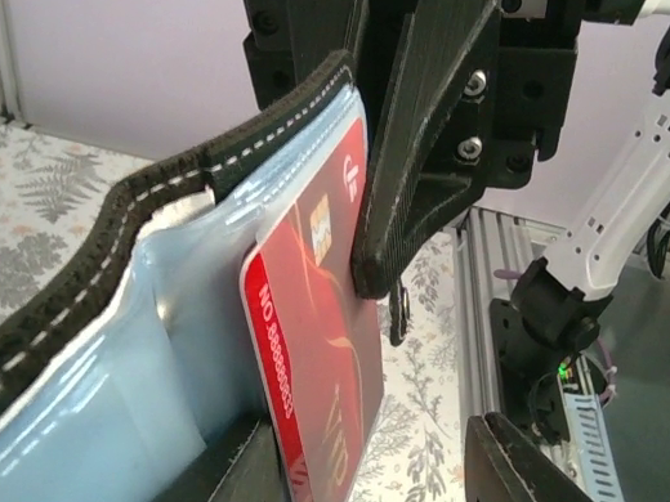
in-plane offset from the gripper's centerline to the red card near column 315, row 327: 1.0 centimetres to the left, 1.8 centimetres up.
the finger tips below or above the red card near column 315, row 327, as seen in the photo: Below.
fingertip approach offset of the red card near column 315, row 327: 0.9 centimetres.
